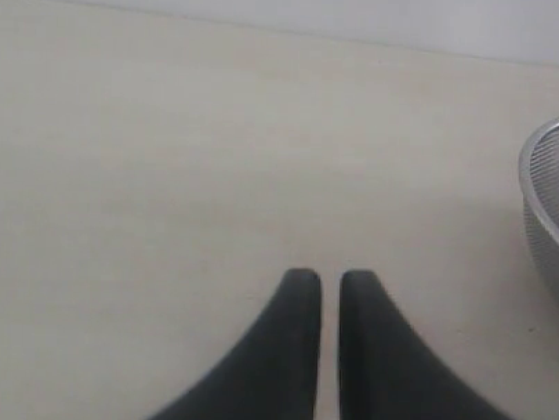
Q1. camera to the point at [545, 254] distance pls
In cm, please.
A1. The point at [545, 254] sits about 31.4 centimeters away.

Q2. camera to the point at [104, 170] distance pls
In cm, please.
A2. The point at [104, 170] sits about 43.5 centimeters away.

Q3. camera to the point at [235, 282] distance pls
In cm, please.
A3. The point at [235, 282] sits about 36.3 centimeters away.

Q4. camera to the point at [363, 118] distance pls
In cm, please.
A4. The point at [363, 118] sits about 51.1 centimeters away.

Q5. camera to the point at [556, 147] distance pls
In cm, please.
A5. The point at [556, 147] sits about 36.9 centimeters away.

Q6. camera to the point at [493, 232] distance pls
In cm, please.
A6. The point at [493, 232] sits about 41.0 centimeters away.

